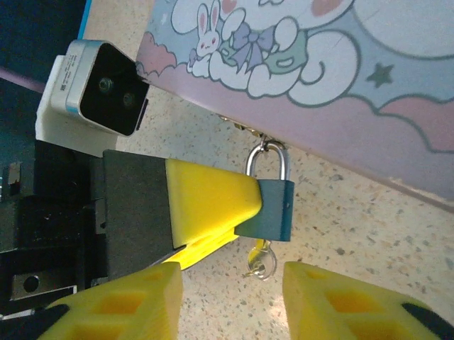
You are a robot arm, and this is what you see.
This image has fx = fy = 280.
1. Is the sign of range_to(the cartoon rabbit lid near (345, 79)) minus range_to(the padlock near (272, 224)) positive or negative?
Negative.
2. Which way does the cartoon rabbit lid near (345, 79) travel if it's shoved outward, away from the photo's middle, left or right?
Right.
